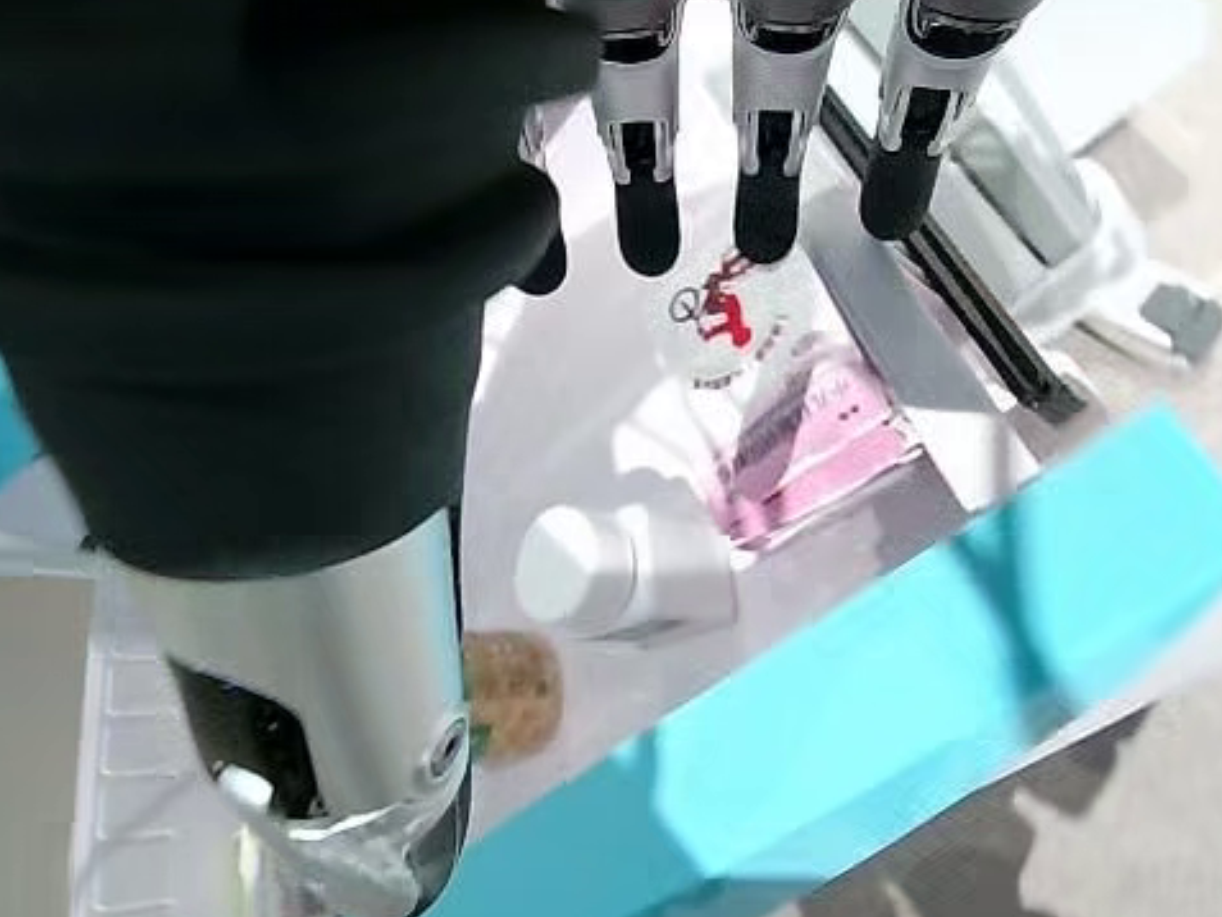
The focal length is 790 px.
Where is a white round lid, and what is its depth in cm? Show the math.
Position in the image: (572, 569)
Edges: (519, 558), (633, 579)
Size in the image = sqrt((633 - 519)**2 + (579 - 558)**2) = 116 px
Physical size ~ 3.9 cm
Depth = focal length * physical size / size in the image = 790 * 3.9 / 116 = 26.6 cm
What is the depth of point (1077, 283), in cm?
54.9
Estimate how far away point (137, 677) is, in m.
0.414
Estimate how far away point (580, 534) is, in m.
0.253
